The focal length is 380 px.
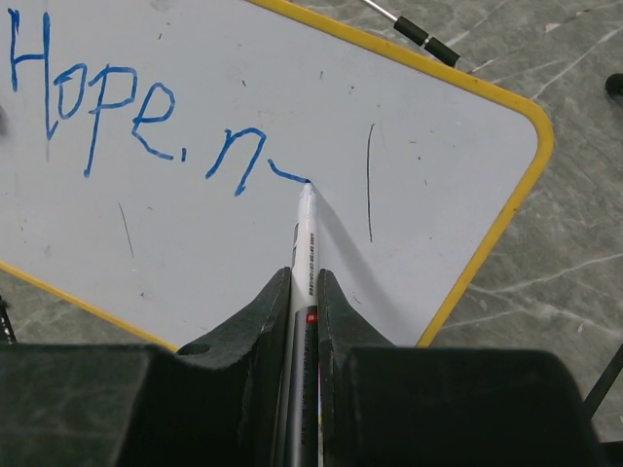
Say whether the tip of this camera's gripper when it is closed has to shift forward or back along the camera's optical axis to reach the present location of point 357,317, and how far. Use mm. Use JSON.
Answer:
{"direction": "back", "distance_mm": 50}

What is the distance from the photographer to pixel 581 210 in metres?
0.354

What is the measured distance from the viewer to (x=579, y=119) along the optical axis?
0.374 metres

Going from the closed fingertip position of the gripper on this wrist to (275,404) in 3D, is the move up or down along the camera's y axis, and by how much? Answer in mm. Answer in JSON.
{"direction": "down", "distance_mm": 26}

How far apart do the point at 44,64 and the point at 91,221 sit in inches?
3.37

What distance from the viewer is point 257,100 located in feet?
0.573

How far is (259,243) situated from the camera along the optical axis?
0.655 ft

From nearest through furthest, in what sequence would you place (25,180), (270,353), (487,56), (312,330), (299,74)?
(270,353) → (312,330) → (299,74) → (25,180) → (487,56)

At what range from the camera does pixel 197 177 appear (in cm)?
19.7

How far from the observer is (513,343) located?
13.01 inches

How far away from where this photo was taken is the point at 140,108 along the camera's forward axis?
191mm

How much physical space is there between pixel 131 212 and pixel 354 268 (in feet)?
0.422

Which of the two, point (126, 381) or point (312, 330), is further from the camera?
point (312, 330)

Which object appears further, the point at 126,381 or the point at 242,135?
the point at 242,135

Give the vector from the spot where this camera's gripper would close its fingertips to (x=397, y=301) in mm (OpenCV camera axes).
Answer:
(44, 16, 37)

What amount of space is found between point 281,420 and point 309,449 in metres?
0.016

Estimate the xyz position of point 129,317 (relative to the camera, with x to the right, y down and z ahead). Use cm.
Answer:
(-11.9, 5.4, 24.0)

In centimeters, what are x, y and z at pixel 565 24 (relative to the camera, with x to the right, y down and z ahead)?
(25.8, -21.7, 39.8)

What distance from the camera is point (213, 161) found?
0.626 feet

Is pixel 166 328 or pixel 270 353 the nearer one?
pixel 270 353

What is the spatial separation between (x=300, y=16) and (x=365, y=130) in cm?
5.4

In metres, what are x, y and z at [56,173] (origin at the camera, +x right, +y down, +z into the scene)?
(-0.152, -0.033, 0.219)

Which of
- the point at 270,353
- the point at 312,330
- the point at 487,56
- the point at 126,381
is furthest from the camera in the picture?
the point at 487,56

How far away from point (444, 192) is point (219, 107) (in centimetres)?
11.0

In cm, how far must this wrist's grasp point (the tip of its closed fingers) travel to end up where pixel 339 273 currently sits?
4.5

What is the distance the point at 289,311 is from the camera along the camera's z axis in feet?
0.408

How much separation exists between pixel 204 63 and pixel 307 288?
118mm
